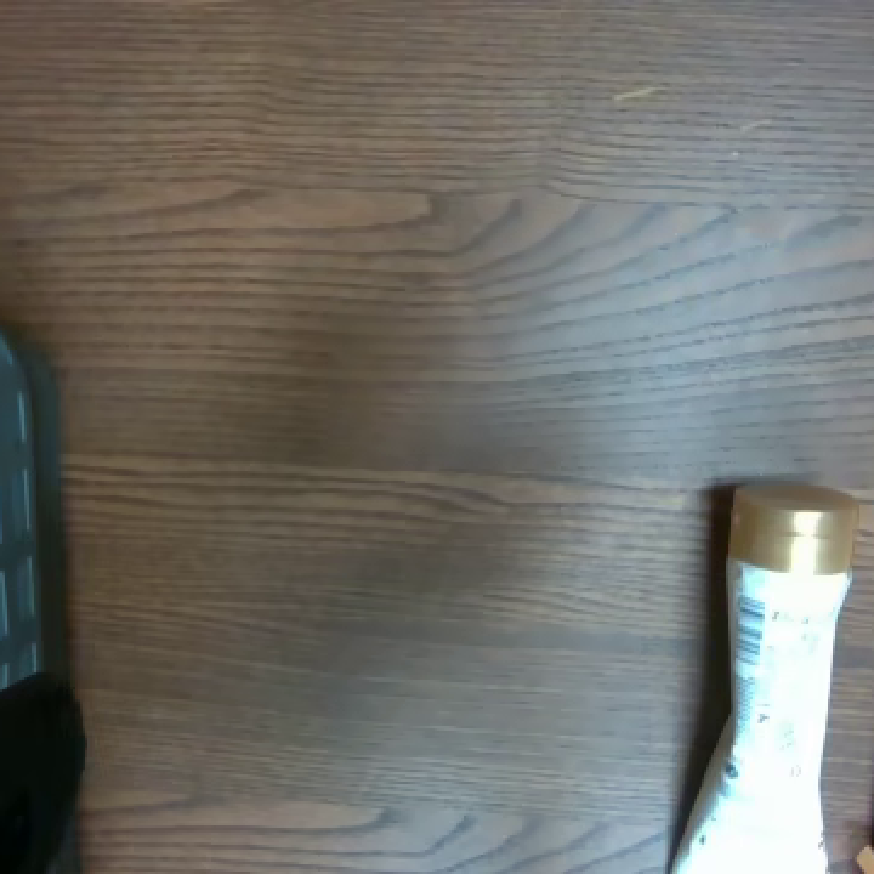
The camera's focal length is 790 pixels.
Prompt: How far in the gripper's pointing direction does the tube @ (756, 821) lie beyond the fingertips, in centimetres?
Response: 14.9

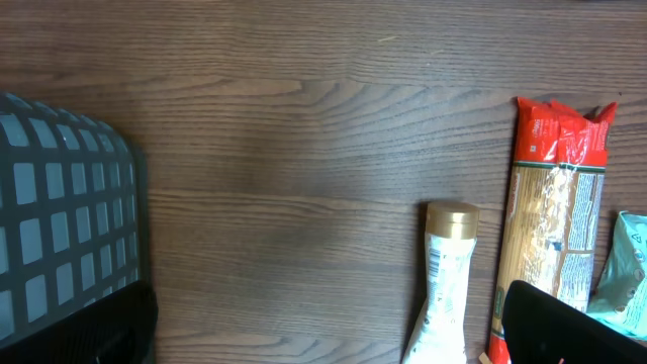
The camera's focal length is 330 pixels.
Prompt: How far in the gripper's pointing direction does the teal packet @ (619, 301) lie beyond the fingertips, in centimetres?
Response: 16.8

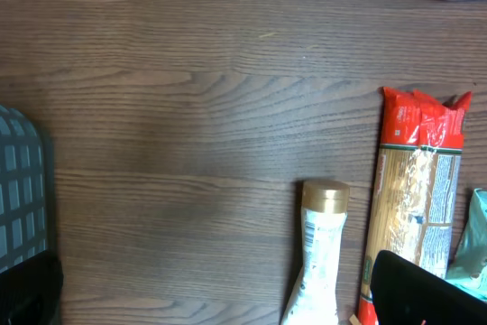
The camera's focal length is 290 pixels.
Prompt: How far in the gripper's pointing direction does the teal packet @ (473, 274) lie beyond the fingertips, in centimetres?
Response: 16.5

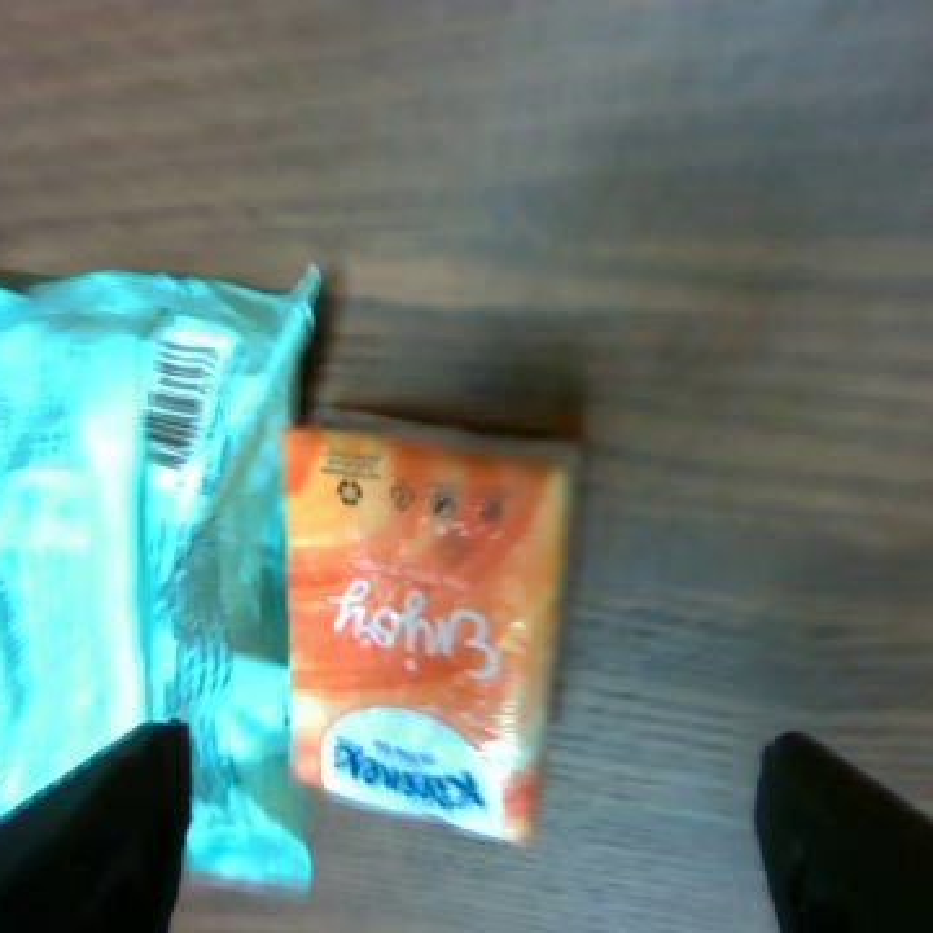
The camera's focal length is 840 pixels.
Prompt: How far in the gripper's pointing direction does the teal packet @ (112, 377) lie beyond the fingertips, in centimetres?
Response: 7.5

